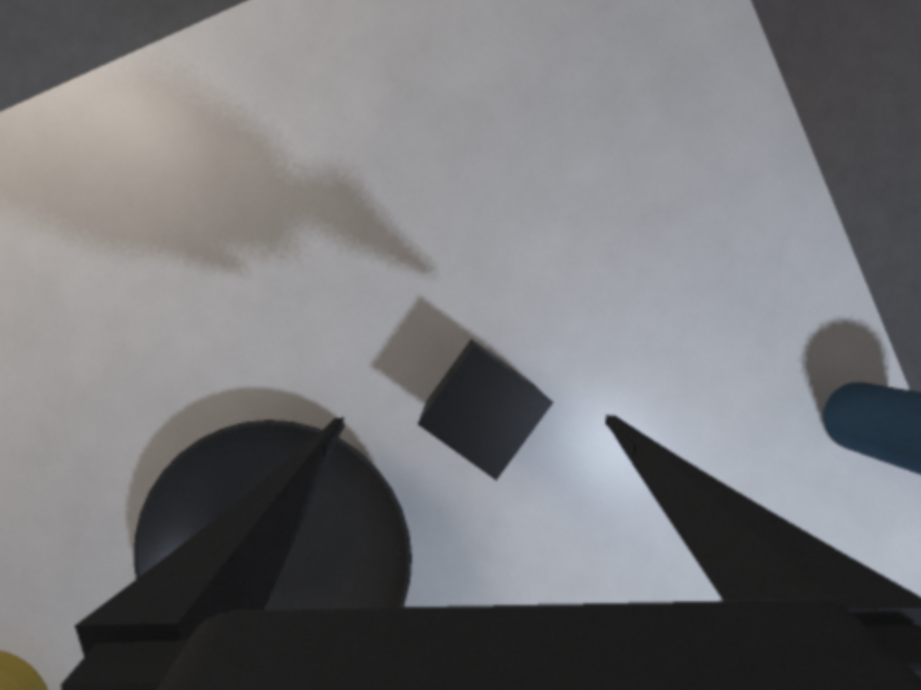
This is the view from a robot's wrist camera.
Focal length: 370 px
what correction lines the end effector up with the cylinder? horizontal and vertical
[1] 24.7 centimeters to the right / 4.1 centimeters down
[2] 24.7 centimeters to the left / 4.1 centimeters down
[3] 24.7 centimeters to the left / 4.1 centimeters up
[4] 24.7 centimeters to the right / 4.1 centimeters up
[1] 24.7 centimeters to the right / 4.1 centimeters down

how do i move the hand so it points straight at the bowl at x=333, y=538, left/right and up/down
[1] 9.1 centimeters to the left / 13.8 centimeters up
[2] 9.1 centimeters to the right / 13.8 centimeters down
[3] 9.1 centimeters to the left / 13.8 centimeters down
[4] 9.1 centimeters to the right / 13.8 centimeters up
[3] 9.1 centimeters to the left / 13.8 centimeters down

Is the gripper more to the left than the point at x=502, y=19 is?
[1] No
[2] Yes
[2] Yes

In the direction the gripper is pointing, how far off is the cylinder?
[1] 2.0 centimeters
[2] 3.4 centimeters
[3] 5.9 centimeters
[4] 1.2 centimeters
[3] 5.9 centimeters

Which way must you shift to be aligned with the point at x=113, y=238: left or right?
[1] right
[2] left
[2] left

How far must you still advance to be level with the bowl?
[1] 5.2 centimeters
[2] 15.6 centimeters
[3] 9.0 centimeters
[3] 9.0 centimeters

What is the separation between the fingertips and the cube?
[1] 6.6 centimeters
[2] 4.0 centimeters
[1] 6.6 centimeters

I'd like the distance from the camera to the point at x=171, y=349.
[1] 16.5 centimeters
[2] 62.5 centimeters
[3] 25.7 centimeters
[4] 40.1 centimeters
[3] 25.7 centimeters

